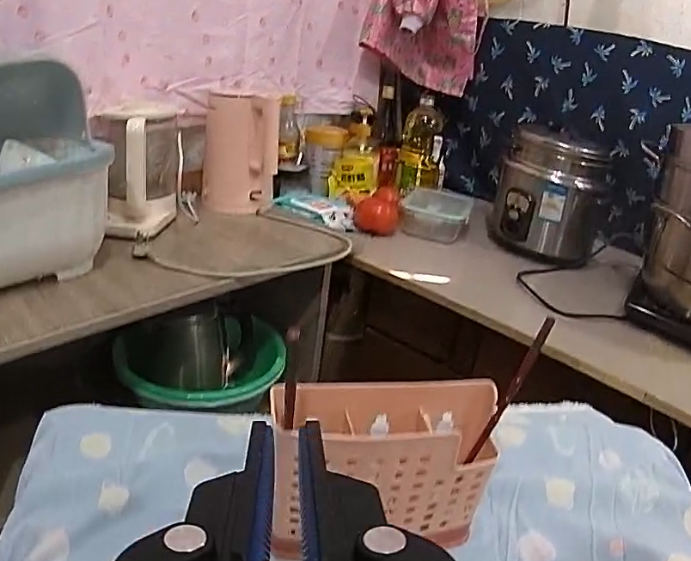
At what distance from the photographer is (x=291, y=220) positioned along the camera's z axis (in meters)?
1.052

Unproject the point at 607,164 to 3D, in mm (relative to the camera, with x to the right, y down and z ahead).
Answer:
(560, -246, 1011)

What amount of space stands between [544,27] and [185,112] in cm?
90.3

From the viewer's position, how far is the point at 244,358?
104.0 centimetres

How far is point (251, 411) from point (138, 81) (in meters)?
0.679

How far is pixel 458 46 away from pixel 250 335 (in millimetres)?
914

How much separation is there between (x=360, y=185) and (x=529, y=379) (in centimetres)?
57.2

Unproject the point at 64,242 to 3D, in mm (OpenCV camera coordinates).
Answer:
(-388, -56, 660)

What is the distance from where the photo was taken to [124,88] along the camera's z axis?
2.951 ft

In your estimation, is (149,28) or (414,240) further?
(414,240)

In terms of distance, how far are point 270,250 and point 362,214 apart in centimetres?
27.7

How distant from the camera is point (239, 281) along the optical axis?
0.783 m

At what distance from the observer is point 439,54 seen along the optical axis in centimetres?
133.0

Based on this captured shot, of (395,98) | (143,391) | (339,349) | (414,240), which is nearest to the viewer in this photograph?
(143,391)

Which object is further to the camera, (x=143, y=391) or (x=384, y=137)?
(x=384, y=137)

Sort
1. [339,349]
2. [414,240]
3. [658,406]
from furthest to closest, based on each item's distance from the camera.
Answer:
[339,349]
[414,240]
[658,406]

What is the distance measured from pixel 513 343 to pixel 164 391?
0.613 m

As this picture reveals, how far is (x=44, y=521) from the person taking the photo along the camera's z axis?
0.382 metres

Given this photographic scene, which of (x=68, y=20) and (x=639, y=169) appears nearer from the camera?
(x=68, y=20)

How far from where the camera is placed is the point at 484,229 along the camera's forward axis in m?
1.241

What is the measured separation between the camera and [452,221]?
1076 millimetres

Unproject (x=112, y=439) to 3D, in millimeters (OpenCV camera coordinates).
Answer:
(-239, 165, 493)

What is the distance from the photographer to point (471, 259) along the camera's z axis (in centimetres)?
105.0
